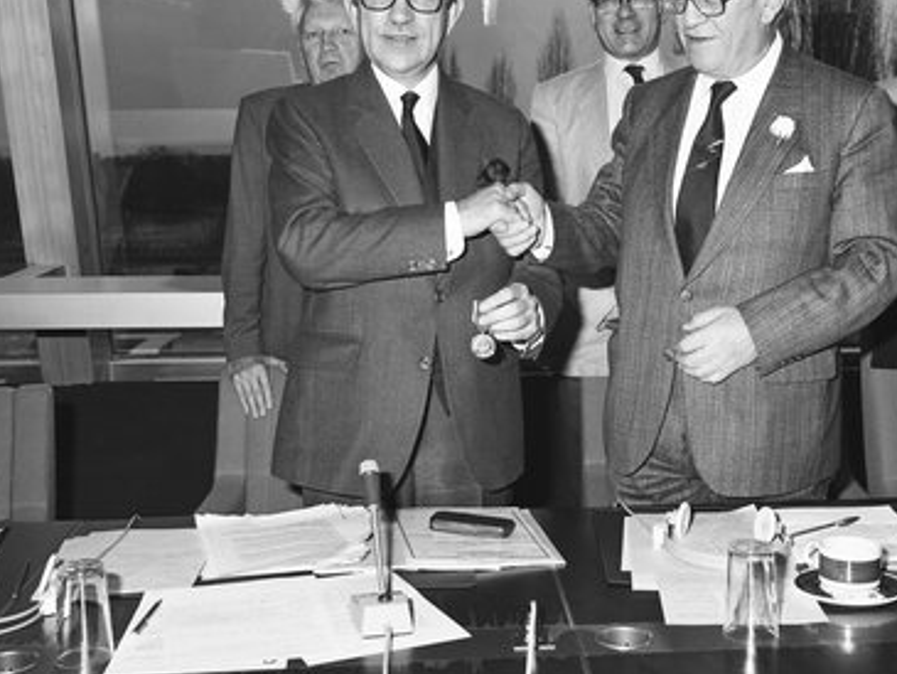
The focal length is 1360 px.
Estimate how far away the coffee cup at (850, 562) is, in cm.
173.6
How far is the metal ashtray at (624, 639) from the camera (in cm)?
162.5
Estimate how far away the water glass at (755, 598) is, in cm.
165.5
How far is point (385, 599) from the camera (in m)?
1.627
